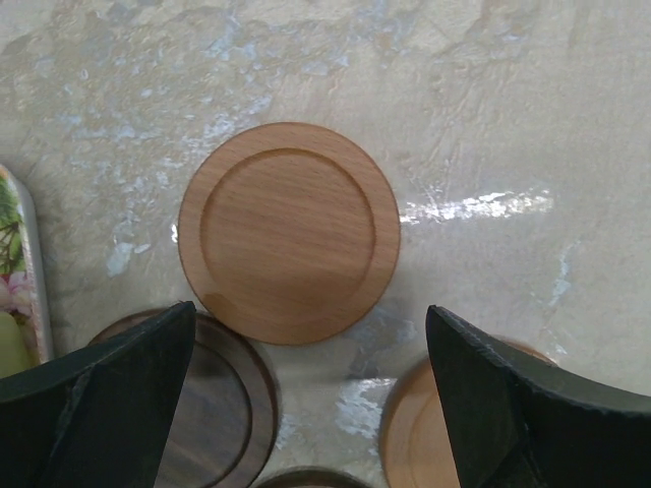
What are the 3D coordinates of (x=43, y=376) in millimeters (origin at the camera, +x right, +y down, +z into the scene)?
(-58, 26, 78)

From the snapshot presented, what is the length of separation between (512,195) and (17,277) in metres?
0.209

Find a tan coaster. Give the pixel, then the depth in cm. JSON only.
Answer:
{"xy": [289, 232], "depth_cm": 16.2}

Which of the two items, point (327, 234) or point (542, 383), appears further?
point (327, 234)

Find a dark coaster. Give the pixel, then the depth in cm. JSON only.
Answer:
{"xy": [219, 407], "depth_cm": 16.5}

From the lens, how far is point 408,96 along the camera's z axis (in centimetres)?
16.3

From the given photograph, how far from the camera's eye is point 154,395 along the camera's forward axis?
11.2 cm

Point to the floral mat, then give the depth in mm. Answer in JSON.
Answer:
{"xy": [15, 295], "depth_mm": 163}

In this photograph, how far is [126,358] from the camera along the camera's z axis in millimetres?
96

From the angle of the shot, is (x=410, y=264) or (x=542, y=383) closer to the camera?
(x=542, y=383)

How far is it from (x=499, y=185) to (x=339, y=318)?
87mm

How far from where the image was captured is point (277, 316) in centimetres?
16.3

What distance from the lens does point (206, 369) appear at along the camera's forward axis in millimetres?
164

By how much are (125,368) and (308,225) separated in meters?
0.087

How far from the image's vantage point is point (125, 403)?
0.315 ft

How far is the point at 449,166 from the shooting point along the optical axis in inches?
6.48

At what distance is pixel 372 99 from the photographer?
163 mm

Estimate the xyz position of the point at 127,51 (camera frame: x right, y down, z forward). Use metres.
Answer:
(-0.084, -0.080, 0.161)

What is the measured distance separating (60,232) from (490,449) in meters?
0.176
